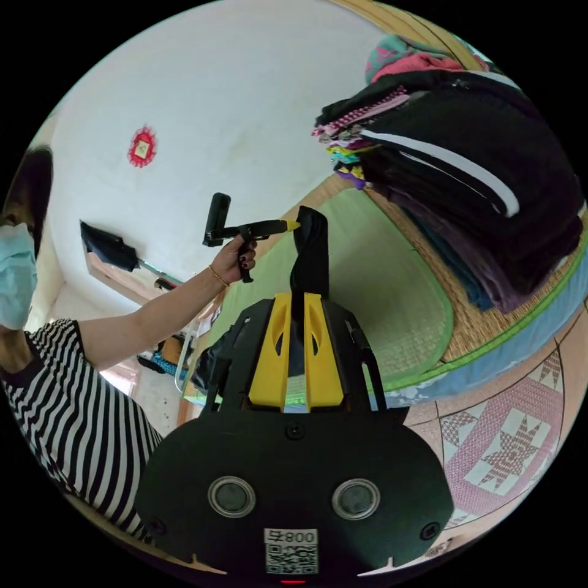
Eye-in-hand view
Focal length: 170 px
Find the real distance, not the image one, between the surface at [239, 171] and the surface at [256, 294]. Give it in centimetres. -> My estimate is 75.5 centimetres.
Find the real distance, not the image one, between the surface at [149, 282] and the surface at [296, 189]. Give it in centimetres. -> My estimate is 192.3 centimetres.
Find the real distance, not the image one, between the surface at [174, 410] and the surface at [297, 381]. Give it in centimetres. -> My estimate is 357.5 centimetres.
